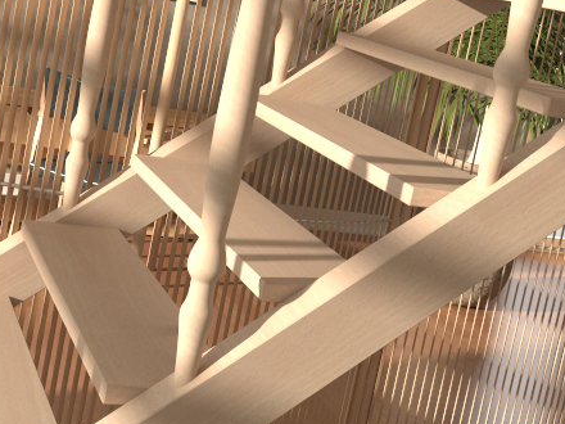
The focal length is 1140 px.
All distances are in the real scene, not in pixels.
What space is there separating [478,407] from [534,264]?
2786 mm

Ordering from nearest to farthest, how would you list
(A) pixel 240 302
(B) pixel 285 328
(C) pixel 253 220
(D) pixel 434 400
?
(B) pixel 285 328
(C) pixel 253 220
(A) pixel 240 302
(D) pixel 434 400

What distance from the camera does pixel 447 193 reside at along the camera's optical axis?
69.7 inches

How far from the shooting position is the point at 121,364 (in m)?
1.74

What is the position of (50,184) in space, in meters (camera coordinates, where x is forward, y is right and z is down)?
(6.12, -1.24, -0.15)

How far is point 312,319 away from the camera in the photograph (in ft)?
5.46

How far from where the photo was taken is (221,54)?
8.72ft

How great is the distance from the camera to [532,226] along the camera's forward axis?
1.76 m

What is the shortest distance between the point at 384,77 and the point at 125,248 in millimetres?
734

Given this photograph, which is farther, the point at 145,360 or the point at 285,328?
the point at 145,360

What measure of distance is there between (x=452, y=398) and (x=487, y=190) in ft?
9.16

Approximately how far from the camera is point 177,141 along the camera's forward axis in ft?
8.33

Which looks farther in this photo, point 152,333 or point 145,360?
point 152,333

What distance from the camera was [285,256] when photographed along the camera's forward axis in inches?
73.8

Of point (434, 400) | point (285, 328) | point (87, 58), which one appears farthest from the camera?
point (434, 400)

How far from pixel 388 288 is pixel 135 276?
0.66 meters

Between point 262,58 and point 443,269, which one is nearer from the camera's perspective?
point 262,58

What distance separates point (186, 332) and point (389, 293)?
307 mm

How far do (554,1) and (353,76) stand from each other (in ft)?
1.91

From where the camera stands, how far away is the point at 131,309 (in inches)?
78.8

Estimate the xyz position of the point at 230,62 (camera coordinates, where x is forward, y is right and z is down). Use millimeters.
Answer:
(1546, -71, -204)

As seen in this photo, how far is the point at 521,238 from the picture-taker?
5.77ft

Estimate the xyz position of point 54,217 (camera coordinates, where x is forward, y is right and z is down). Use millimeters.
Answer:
(2475, -492, 11)
